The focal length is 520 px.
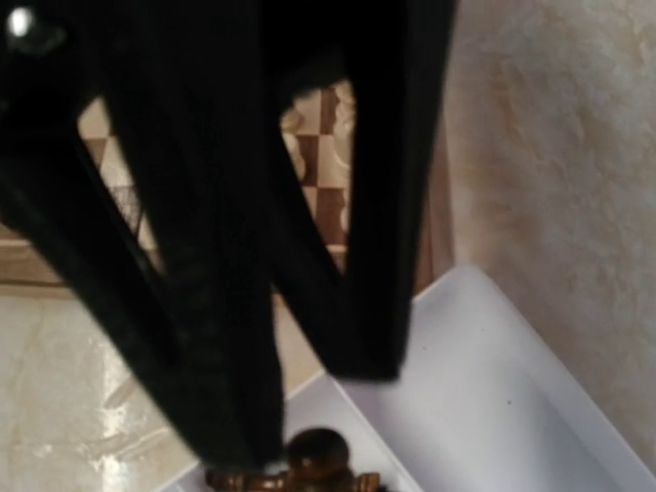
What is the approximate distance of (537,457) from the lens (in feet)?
0.748

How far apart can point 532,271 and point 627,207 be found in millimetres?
75

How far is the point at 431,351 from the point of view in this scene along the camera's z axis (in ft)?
0.817

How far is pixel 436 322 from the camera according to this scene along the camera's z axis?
0.833 ft

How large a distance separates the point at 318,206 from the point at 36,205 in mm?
188

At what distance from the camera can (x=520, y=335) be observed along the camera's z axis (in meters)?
0.246

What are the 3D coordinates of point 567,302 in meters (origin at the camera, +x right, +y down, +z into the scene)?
(0.127, 0.029, 0.256)

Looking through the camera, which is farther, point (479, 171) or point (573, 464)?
point (479, 171)

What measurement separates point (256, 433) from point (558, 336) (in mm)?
227

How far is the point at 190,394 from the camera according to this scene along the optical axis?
6.6cm

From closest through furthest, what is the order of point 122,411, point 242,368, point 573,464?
point 242,368
point 573,464
point 122,411

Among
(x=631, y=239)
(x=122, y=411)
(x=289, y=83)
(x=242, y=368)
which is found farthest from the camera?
(x=631, y=239)

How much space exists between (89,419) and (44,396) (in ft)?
0.098

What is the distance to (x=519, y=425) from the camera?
234mm

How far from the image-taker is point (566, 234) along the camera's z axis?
0.885 feet

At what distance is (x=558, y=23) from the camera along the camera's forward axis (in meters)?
0.325

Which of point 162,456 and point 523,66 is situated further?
point 523,66

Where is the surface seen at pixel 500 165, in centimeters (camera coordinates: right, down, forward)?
(10.1, -4.6, 28.6)

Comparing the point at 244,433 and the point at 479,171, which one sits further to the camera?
the point at 479,171

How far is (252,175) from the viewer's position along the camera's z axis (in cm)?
5.5

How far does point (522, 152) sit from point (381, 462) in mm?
187

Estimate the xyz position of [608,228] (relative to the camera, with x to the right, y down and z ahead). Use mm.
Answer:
(159, -10, 270)
